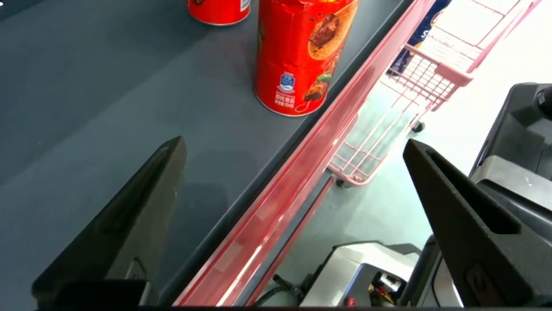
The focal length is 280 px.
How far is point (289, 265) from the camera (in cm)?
107.1
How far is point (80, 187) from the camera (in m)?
0.199
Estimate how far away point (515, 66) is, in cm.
166.5
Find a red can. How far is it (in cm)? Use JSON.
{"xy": [304, 25], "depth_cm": 17.3}
